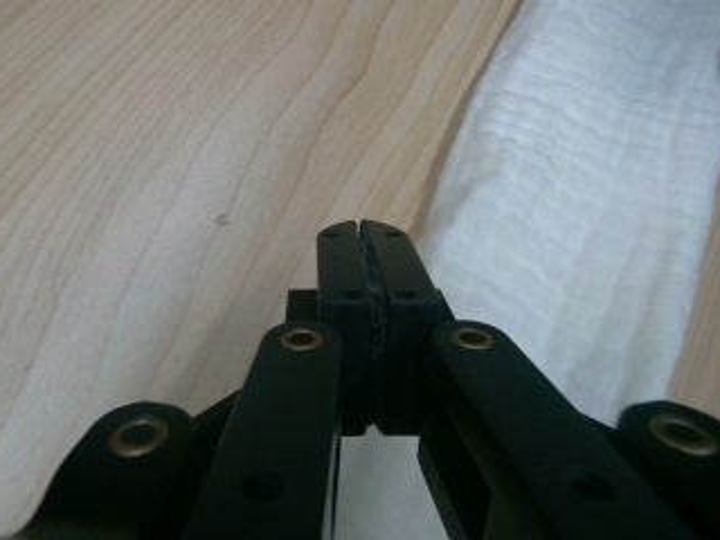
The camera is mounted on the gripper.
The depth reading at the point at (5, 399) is 11 cm.
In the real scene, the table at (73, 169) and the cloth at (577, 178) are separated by 15 cm, point to point.
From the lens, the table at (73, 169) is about 13 cm away.
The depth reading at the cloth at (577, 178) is 16 cm.
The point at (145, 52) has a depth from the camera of 15 cm.
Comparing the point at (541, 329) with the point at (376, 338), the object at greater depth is the point at (541, 329).
